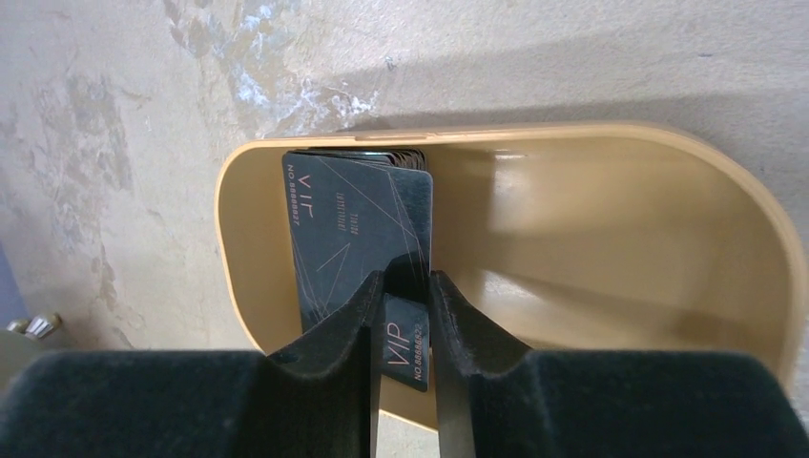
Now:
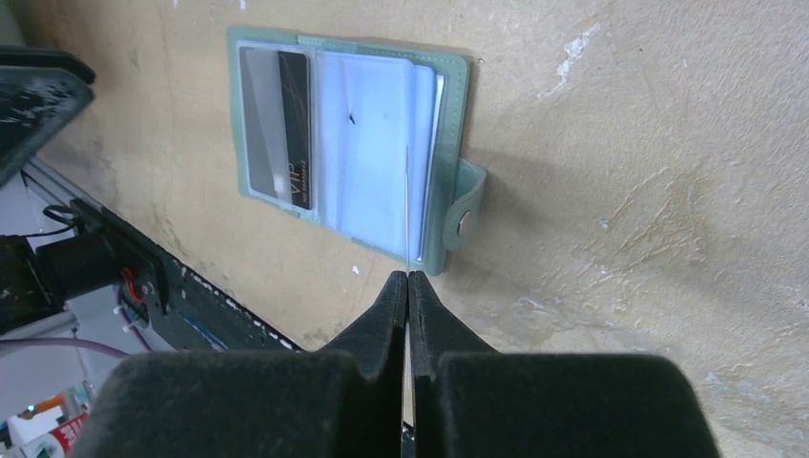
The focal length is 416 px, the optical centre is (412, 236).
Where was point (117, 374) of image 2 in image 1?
on the gripper
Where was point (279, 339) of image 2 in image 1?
out of view
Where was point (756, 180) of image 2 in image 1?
out of view
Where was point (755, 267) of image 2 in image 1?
out of view
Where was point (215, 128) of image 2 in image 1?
out of view
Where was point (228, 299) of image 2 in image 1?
out of view
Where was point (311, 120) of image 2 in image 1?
out of view
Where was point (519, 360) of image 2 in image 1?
on the gripper
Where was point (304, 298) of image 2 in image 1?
out of view
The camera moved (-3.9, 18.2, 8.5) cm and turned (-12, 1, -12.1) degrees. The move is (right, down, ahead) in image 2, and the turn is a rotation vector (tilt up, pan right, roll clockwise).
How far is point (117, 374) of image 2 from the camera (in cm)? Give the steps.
Match in image 1: it moves with the camera, so can't triangulate
Estimated depth ≈ 3.4 cm
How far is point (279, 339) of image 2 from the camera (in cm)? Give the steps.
Match in image 1: out of view, so can't triangulate
Estimated depth ≈ 32.9 cm
